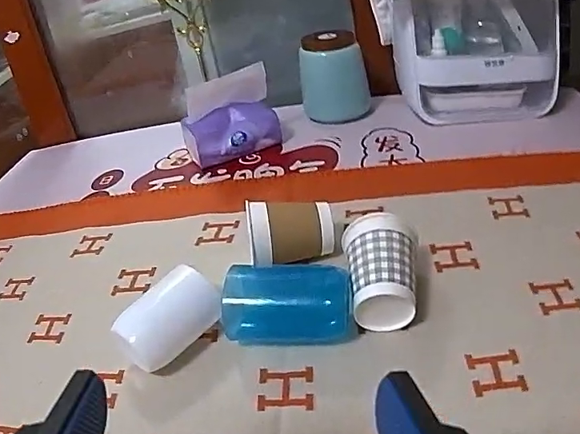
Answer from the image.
Question: If the white cup @ (157,328) were moved to exactly where the pale teal canister @ (334,94) is, would it look smaller in the photo?
(A) yes (B) no
Answer: A

Question: If the camera faces along -z, as in OpenGL, which would have the larger z coordinate, the white cup @ (157,328) or the pale teal canister @ (334,94)?
(A) the white cup (B) the pale teal canister
Answer: A

Question: Splitting the picture with one vertical line so the white cup @ (157,328) and the pale teal canister @ (334,94) land on different sides, which side gets the white cup @ (157,328): right or left?
(A) left (B) right
Answer: A

Question: If the photo were rotated 180 degrees, would the pale teal canister @ (334,94) be to the right or left of the white cup @ (157,328)?
(A) right (B) left
Answer: B

